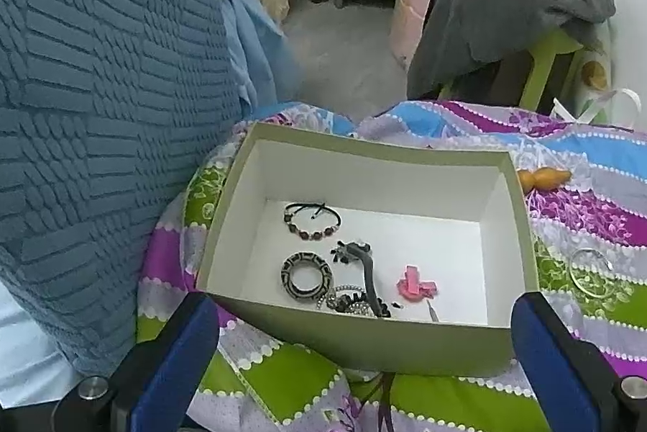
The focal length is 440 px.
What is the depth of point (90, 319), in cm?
20.6
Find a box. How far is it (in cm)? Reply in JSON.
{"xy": [446, 214], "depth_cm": 47.2}
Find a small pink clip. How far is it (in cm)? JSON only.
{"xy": [410, 285], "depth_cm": 40.8}
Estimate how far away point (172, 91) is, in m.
0.331
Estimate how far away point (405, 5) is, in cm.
130.4
